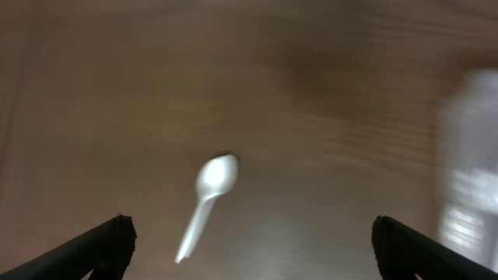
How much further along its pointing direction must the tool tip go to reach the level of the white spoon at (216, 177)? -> Around 0.242 metres to go.
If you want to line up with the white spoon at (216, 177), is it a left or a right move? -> Confirmed: left.
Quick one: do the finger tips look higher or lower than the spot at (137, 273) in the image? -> The finger tips are higher in the image.
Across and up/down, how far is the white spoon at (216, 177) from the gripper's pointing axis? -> Shift 0.050 metres to the left and 0.142 metres down.
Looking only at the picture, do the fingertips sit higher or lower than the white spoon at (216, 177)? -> The fingertips are lower in the picture.
